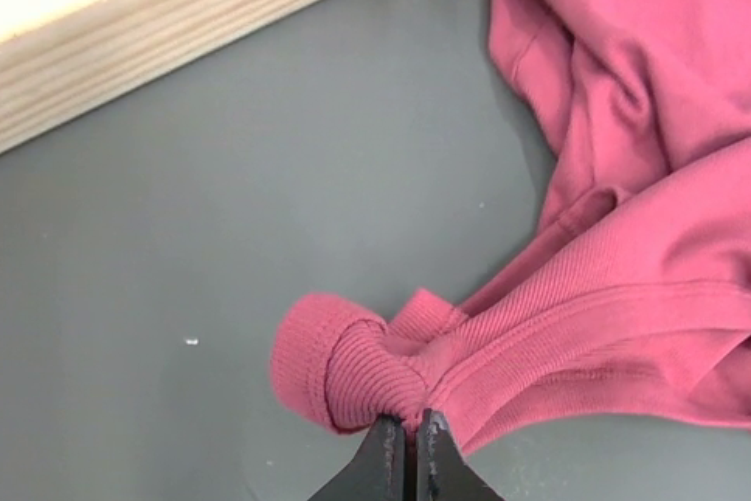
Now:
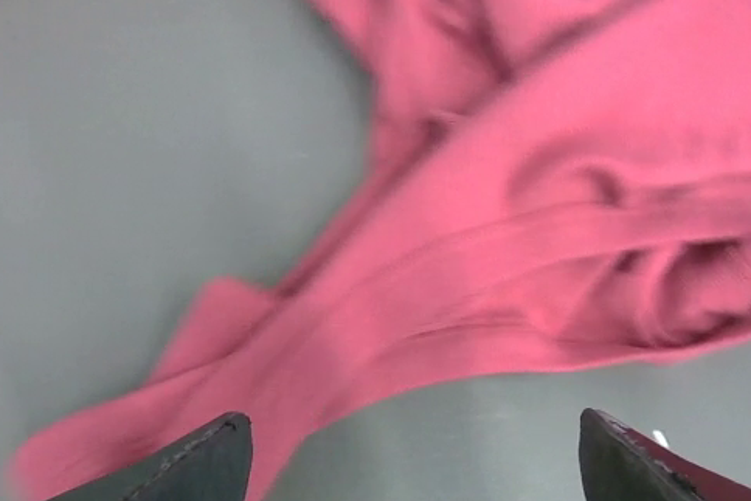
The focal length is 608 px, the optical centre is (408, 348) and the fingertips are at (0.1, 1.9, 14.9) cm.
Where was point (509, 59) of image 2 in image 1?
[677, 154]
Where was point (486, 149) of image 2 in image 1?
[652, 222]
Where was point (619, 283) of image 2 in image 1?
[745, 358]
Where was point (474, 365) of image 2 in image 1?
[615, 404]
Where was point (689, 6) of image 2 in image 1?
out of view
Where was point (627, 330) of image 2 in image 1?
[746, 402]
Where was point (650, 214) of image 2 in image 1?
out of view
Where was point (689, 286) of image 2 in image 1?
out of view
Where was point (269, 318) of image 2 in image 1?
[454, 331]
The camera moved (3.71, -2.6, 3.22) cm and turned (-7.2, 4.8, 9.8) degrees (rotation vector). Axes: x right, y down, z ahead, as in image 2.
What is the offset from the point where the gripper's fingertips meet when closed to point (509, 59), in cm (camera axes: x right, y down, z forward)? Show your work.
Match in image 1: (677, 154)
Lens distortion: small
With the camera's turn undone = (677, 154) rotated by (7.2, -4.8, -9.8) degrees = (587, 33)
Shift in x = 587 - 509 = 78 px
Pixels from centre = 587 - 408 = 179 px
Depth = (focal length × move right - pixels from centre × move ahead) / shift = (608 × 3.71 - 179 × 3.22) / 78 = (2255.68 - 576.38) / 78 = 1679.3 / 78 = 21.5 cm
Right of the camera = (x - centre x) × depth / focal length = (509 - 408) × 21.5 / 608 = 3.6 cm
Down from the camera = (y - centre y) × depth / focal length = (59 - 348) × 21.5 / 608 = -10.2 cm
Offset = (right, down, depth) - fingertips = (3.6, -10.2, 21.5) - (0.1, 1.9, 14.9) = (3.5, -12.1, 6.6) cm
Is that point where the fingertips would close? no
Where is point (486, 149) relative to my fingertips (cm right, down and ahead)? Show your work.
Match in image 1: (652, 222)
Lens distortion: small
With the camera's turn undone = (652, 222) rotated by (7.2, -4.8, -9.8) degrees = (571, 108)
Shift in x = 571 - 486 = 85 px
Pixels from centre = 571 - 408 = 163 px
Depth = (focal length × move right - pixels from centre × move ahead) / shift = (608 × 3.71 - 163 × 3.22) / 85 = (2255.68 - 524.86) / 85 = 1730.82 / 85 = 20.4 cm
Right of the camera = (x - centre x) × depth / focal length = (486 - 408) × 20.4 / 608 = 2.6 cm
Down from the camera = (y - centre y) × depth / focal length = (149 - 348) × 20.4 / 608 = -6.7 cm
Offset = (right, down, depth) - fingertips = (2.6, -6.7, 20.4) - (0.1, 1.9, 14.9) = (2.5, -8.6, 5.5) cm
Is that point where the fingertips would close? no
